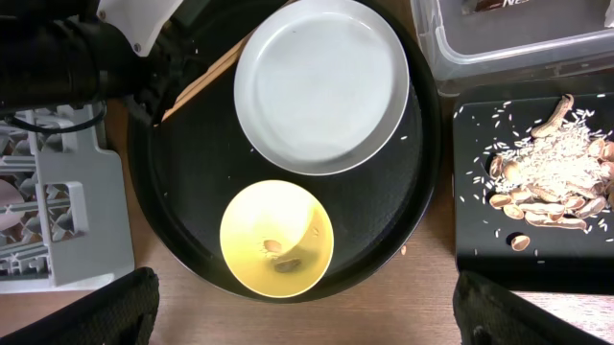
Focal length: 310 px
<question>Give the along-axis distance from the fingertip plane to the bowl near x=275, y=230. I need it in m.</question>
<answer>0.213 meters</answer>
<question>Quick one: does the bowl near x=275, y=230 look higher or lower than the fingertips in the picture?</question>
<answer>higher</answer>
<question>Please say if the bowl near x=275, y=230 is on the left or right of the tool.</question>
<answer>left</answer>
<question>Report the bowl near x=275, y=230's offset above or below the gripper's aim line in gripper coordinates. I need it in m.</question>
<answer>down by 0.130 meters</answer>
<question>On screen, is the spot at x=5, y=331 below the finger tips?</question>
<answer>yes</answer>
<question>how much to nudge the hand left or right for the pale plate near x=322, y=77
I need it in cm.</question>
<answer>right by 1.9 centimeters</answer>
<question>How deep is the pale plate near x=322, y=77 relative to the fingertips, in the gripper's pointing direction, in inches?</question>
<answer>11.4 inches</answer>
